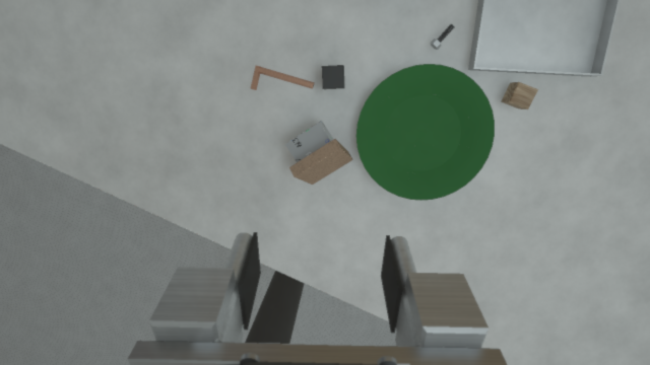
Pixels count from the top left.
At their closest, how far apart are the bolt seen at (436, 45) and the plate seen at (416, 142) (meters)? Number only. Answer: 0.023
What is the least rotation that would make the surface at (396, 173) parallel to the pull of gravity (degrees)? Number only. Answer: 69
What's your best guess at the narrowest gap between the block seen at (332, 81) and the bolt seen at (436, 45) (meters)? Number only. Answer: 0.121
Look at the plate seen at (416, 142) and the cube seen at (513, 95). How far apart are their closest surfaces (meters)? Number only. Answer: 0.020
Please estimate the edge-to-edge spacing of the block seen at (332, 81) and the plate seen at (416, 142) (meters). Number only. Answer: 0.034
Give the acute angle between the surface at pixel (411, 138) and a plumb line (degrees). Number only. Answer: 90
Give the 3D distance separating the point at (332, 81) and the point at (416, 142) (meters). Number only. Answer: 0.153
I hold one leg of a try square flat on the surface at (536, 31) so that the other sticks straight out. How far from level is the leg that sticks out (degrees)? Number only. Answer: 90
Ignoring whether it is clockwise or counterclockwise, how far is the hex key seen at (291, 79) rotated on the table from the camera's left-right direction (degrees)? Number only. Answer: 16
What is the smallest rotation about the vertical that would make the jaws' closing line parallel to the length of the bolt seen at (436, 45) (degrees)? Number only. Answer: 50
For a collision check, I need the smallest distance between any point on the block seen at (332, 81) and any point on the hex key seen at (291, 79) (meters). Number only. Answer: 0.014
